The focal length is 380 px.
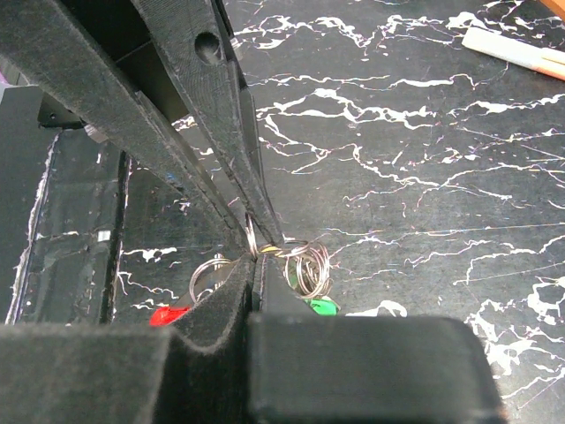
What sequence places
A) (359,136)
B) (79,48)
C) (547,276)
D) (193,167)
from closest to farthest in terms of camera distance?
(79,48) → (193,167) → (547,276) → (359,136)

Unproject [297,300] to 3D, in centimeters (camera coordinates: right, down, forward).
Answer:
(0.4, 2.2, 9.5)

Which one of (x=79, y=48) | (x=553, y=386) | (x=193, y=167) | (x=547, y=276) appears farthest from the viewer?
(x=547, y=276)

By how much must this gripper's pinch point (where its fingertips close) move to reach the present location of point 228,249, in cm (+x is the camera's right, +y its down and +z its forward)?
(-3.3, 1.1, 15.3)

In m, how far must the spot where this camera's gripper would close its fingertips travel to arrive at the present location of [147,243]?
0.183

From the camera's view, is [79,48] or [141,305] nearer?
[79,48]

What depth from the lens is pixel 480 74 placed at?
390 mm

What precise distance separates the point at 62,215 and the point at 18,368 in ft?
1.074

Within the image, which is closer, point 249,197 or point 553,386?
point 249,197

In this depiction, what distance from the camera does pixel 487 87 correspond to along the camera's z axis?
38.1 cm

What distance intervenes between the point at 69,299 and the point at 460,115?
0.375 metres

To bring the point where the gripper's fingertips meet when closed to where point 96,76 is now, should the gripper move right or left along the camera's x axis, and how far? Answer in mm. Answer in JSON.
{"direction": "left", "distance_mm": 45}

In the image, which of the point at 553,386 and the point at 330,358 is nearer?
the point at 330,358

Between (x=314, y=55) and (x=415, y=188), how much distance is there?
7.08 inches

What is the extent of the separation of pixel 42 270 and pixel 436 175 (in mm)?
333

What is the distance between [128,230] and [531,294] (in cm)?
31.7

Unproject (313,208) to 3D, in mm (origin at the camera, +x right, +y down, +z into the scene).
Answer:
(26, -3, 319)

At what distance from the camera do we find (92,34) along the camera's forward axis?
0.114m

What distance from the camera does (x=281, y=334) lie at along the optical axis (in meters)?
0.037

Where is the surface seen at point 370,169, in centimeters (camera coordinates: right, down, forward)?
(7.7, -3.7, 33.7)

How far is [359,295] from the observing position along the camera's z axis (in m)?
0.286

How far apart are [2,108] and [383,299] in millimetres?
395

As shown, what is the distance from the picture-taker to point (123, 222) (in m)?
0.314

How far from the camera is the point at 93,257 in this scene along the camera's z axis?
0.299 metres

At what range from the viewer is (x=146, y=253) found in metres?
0.300

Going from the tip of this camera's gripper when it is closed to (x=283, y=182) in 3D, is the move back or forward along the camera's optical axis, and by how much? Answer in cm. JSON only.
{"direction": "forward", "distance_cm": 18.1}

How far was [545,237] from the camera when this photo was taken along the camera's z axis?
1.012 feet
